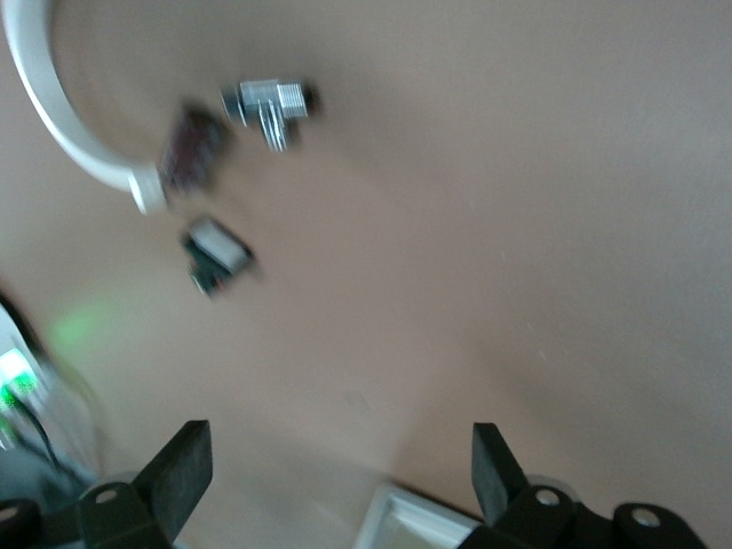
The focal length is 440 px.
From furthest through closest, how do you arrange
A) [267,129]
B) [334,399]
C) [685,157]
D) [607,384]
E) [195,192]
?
[334,399] → [195,192] → [607,384] → [267,129] → [685,157]

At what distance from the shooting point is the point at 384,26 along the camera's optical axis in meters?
0.259

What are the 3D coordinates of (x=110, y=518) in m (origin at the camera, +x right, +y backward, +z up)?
(-0.056, -0.096, -0.052)

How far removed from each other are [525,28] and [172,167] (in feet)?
0.827

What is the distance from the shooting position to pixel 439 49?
25.6 centimetres

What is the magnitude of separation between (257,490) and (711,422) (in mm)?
474

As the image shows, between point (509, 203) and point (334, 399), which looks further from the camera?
point (334, 399)

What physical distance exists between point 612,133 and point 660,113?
2.4 centimetres

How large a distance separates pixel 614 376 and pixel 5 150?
0.555 meters

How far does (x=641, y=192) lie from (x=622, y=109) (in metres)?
0.050

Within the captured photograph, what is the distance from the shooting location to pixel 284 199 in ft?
1.105

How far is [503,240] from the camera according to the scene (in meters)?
0.298

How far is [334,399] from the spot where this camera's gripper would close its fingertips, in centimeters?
26.7

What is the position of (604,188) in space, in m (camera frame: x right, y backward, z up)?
(0.140, -0.263, 0.055)

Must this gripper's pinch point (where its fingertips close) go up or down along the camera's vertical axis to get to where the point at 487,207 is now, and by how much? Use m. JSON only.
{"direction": "up", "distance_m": 0.109}

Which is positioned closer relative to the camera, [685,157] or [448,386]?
[685,157]

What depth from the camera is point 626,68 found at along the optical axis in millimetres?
233

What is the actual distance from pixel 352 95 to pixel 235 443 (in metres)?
0.410

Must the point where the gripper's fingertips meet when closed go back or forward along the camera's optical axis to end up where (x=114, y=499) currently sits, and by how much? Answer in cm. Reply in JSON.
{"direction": "back", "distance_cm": 6.2}

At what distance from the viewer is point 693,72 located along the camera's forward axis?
0.225 m

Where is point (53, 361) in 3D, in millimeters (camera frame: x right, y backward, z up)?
(-399, -554, -104)

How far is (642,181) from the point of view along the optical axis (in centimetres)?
25.5

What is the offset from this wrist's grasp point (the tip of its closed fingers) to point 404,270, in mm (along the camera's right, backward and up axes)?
(36, -169, 69)

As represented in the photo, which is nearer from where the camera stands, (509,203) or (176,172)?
(509,203)

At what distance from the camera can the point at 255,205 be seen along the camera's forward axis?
347mm

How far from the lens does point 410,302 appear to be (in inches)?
13.60

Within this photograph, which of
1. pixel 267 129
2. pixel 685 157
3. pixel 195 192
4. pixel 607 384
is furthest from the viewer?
pixel 195 192
